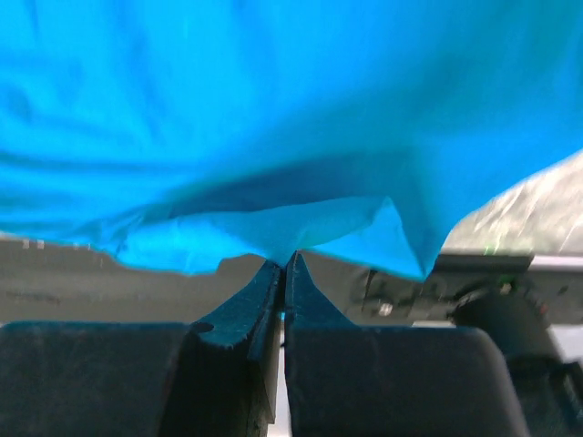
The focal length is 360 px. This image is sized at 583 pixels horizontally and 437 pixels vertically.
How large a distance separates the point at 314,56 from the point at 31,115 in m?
0.155

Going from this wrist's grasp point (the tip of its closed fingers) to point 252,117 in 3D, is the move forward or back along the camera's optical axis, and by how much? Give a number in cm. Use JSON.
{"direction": "forward", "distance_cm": 4.3}

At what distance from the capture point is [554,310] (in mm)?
303

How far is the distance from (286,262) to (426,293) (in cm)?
19.8

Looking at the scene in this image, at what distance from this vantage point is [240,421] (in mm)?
60

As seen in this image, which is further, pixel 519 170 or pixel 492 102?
pixel 519 170

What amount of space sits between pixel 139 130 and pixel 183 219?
58mm

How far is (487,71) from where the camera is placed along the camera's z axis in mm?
172

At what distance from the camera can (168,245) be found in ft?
0.764

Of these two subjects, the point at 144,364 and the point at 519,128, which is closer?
the point at 144,364

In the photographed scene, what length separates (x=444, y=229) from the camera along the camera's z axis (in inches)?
9.36

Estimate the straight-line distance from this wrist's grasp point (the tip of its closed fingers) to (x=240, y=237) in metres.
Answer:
0.049

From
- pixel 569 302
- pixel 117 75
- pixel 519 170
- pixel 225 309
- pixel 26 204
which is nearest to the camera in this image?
pixel 225 309

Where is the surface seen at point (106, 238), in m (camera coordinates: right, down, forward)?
(-0.131, 0.015, 0.242)

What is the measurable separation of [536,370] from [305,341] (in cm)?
24.4

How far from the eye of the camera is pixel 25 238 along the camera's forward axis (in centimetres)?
25.2

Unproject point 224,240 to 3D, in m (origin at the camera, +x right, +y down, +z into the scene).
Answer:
(-0.042, 0.014, 0.203)

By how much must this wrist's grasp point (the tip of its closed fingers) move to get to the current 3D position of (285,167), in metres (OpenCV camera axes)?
(-0.003, -0.048, 0.066)

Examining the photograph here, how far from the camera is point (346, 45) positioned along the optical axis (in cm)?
16.5

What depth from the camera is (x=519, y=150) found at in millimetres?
195

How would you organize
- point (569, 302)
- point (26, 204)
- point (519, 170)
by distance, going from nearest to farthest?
point (519, 170) → point (26, 204) → point (569, 302)

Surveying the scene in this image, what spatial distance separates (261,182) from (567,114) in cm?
16.7

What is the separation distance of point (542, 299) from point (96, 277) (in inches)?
14.30

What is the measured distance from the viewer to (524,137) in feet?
0.621

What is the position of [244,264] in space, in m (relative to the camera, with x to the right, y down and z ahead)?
(-0.041, 0.036, 0.272)

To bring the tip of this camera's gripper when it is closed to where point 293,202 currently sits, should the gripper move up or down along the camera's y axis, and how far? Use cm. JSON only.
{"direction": "up", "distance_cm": 2.7}

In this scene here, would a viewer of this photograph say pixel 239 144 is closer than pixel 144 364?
No
